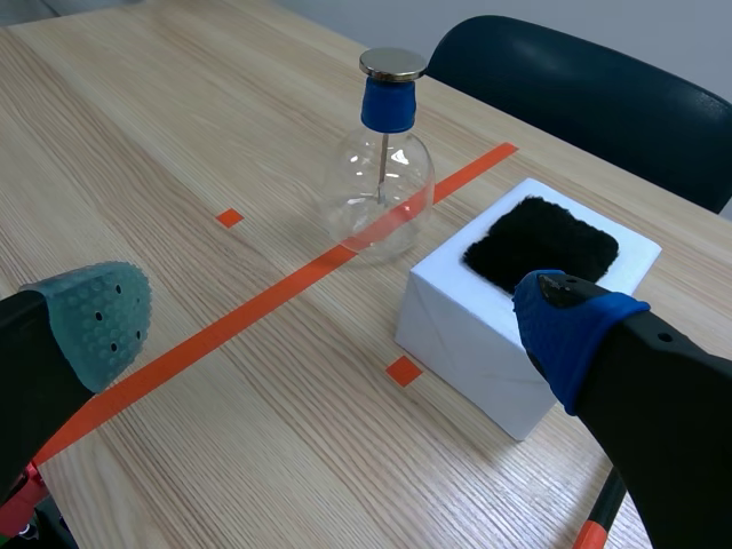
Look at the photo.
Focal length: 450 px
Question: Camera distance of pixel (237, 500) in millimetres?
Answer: 255

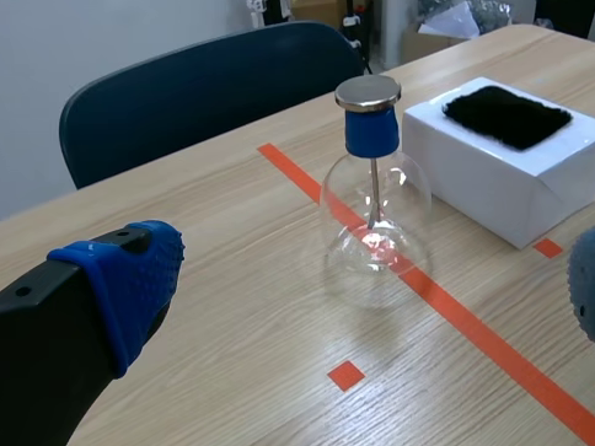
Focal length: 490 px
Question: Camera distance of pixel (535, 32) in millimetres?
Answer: 779

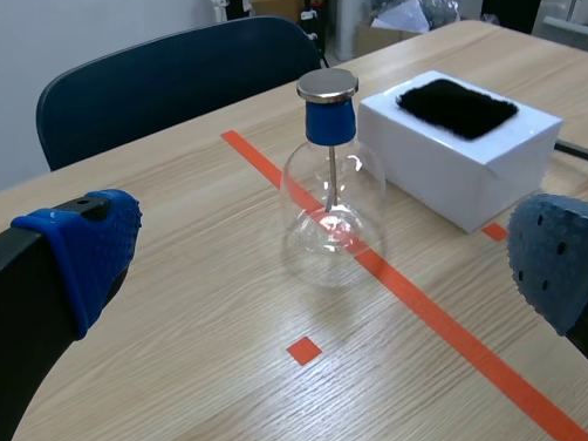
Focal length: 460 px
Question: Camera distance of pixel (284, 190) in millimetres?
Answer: 404

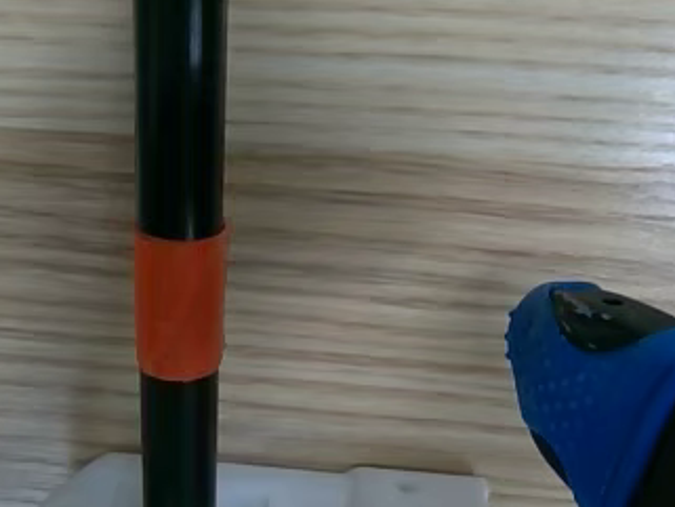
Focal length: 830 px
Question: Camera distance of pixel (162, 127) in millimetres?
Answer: 101

